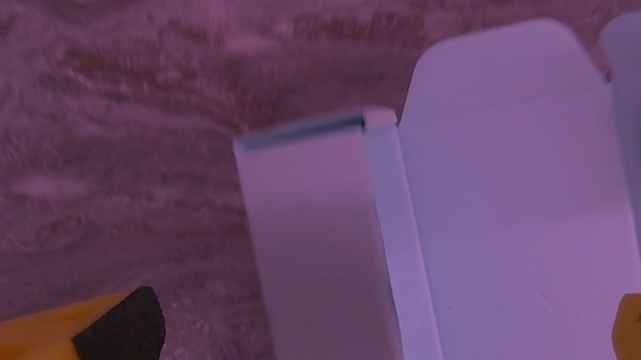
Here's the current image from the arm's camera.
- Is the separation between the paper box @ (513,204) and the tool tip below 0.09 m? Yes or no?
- no
